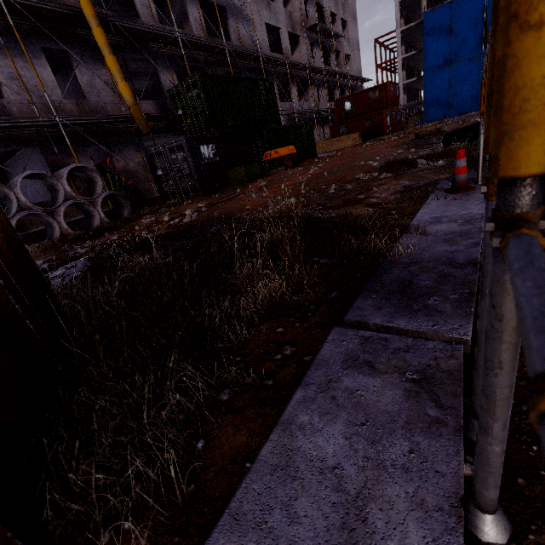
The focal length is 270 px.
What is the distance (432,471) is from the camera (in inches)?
31.8

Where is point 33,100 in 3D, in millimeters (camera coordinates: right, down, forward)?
(-10265, -7374, 11711)

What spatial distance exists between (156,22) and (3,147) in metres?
11.5

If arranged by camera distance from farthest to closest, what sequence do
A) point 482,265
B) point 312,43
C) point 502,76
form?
point 312,43, point 482,265, point 502,76

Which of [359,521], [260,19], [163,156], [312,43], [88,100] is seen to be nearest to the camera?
[359,521]

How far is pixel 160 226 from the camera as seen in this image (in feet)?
27.6

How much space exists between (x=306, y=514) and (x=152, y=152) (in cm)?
1425

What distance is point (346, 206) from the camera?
411 centimetres

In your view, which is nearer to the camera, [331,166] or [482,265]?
[482,265]

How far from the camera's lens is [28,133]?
11430 mm

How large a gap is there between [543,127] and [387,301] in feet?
4.63

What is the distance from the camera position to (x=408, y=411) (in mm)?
991

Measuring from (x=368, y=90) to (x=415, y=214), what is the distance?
1314 inches

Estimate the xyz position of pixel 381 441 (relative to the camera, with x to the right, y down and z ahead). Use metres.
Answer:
(0.37, 0.57, 0.92)

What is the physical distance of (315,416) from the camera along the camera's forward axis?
1.06 meters

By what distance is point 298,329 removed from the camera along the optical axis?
172 cm

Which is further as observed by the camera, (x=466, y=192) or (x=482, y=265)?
(x=466, y=192)

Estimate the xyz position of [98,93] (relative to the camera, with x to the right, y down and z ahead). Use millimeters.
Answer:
(-8752, -9009, 13695)

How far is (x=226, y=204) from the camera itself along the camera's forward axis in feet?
25.4

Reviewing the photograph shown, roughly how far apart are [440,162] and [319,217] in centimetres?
363

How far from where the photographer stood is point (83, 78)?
13.2 meters

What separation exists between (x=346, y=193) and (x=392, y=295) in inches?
156
